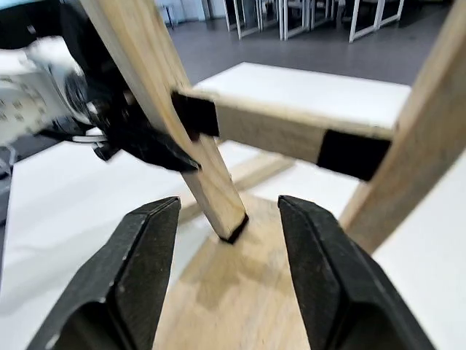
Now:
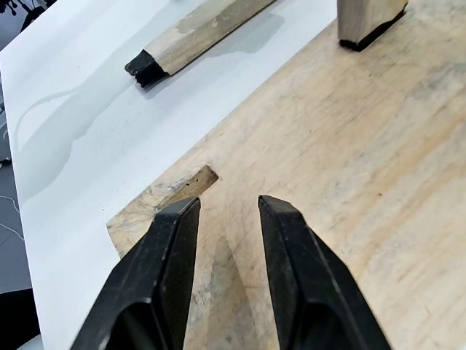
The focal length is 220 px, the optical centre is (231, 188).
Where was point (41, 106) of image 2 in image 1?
[41, 238]
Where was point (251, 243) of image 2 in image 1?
out of view
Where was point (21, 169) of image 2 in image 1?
[5, 302]
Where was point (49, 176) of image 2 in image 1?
[29, 315]
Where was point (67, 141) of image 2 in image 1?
[55, 281]
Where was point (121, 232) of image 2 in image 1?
out of view
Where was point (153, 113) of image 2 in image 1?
hidden
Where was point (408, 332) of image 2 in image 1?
out of view
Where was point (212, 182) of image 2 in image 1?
out of view
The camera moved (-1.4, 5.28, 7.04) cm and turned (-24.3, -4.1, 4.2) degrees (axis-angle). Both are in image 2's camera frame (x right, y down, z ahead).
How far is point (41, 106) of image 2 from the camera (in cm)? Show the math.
Match in image 1: (41, 238)
Lens distortion: small
Corrected for the turn = (41, 238) rotated by (24.3, 4.1, -4.2) degrees = (70, 156)
Shift in y = 156 - 106 = 50 px
Pixels from centre = 156 - 188 = -32 px
Depth = (focal length × move down - pixels from centre × move ahead) / shift = (220 × 5.28 - (-32) × 7.04) / 50 = (1161.6 - (-225.28)) / 50 = 1386.88 / 50 = 27.7 cm
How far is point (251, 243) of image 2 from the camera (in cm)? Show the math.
Match in image 1: out of view, so can't triangulate
Estimated depth ≈ 11.3 cm
